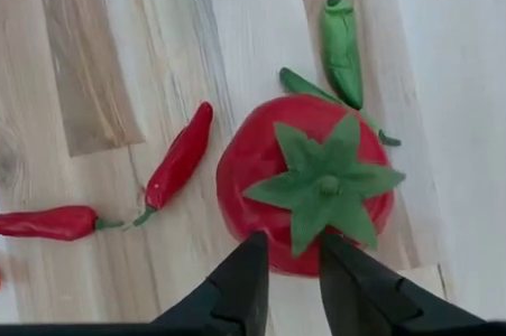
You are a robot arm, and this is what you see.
Query: Lateral shift needed to align the end effector with the red tomato at x=304, y=185?
Result: 4 mm to the right
Query: What advance is still needed to bring the fingertips level with the red tomato at x=304, y=185?
Result: 11 mm
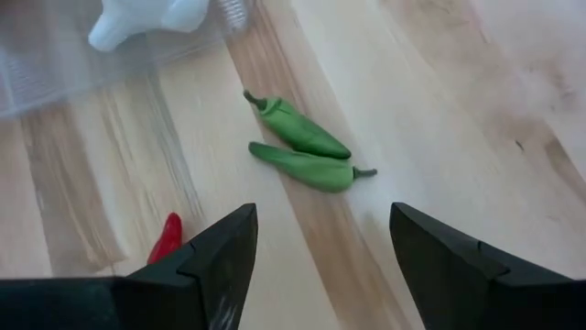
Query: Lateral shift needed to align the end effector with the white garlic at x=146, y=18?
Result: 87 mm to the left
Query: What advance is still needed to bring the fingertips level with the white garlic at x=146, y=18?
Result: 71 mm
